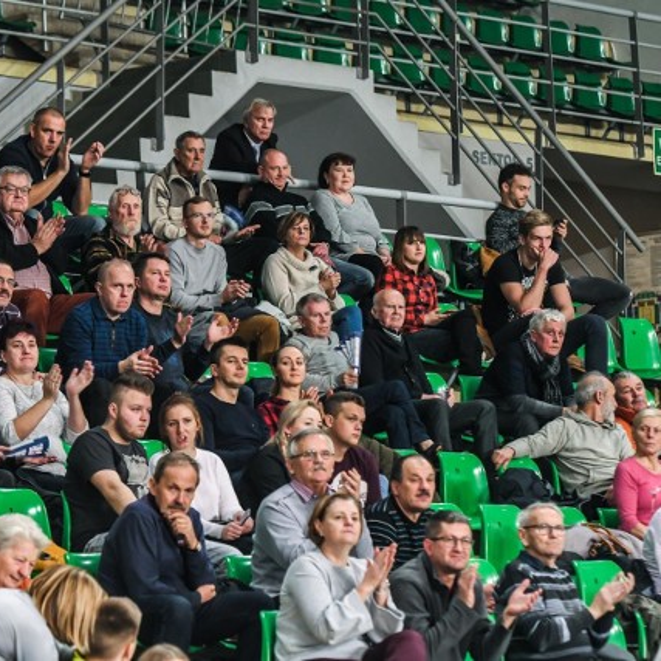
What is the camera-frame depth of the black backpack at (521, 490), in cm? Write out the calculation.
Edge pixels: (491, 481), (552, 494)
Actual span across the line of sight ≈ 28.1 cm
Span in pixels = √((552 - 491)² + (494 - 481)²) = 62 px
Focal length ≈ 3190 px
Depth = focal length × actual span / span in pixels = 3190 × 28.1 / 62 = 1445.8 cm
